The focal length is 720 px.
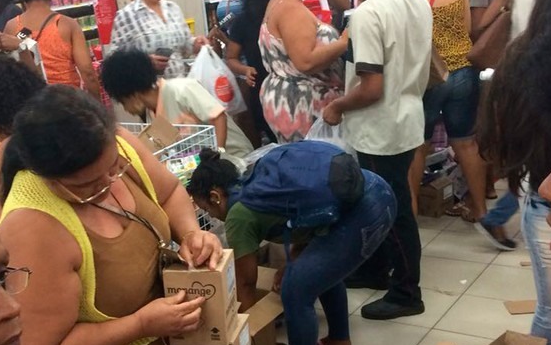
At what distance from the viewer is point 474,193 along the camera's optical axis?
4.86m

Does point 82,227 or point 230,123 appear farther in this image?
point 230,123

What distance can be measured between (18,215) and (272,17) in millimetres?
2727

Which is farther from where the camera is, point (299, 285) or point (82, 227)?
point (299, 285)

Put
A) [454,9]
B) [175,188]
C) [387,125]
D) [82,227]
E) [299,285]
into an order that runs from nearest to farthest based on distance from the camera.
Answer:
[82,227]
[175,188]
[299,285]
[387,125]
[454,9]

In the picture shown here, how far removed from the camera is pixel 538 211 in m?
2.57

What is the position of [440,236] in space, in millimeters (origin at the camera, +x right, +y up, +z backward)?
(1120, -439, -4950)

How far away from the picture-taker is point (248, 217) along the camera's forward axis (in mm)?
3034

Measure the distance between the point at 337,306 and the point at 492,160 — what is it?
1333 mm

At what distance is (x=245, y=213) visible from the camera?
3.04 meters

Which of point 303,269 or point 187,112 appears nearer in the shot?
point 303,269

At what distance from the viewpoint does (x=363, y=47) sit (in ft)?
11.7

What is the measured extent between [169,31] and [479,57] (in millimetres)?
1998

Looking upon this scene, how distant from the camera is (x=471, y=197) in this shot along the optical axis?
4965mm

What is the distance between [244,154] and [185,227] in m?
2.06

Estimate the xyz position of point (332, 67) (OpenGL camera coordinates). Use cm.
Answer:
(33, 61, -430)

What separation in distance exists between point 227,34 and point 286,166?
2825mm

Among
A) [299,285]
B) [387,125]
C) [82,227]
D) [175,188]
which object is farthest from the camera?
[387,125]

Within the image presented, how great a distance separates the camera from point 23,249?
64.8 inches

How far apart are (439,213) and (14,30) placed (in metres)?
3.25

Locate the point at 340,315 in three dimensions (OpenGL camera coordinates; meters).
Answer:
(0.32, -0.71, -3.57)

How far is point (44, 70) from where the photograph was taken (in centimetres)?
458

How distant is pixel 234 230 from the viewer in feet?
9.99
